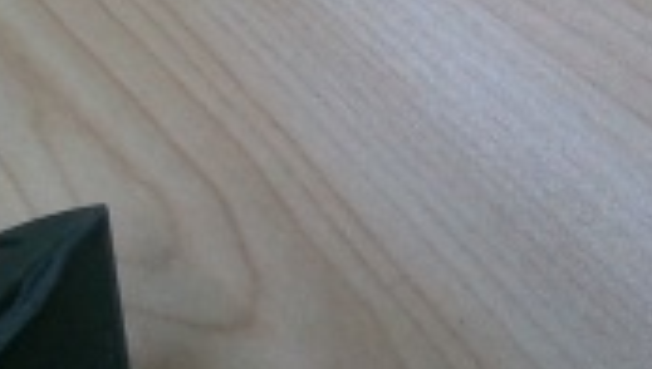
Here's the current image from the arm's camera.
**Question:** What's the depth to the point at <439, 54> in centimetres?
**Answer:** 11.9 cm.

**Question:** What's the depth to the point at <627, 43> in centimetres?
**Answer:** 11.7 cm.

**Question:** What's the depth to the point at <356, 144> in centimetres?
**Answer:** 11.4 cm.

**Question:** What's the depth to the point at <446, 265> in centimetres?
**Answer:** 10.5 cm.

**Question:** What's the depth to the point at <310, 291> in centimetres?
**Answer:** 10.6 cm.

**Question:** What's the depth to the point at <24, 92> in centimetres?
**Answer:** 12.4 cm.

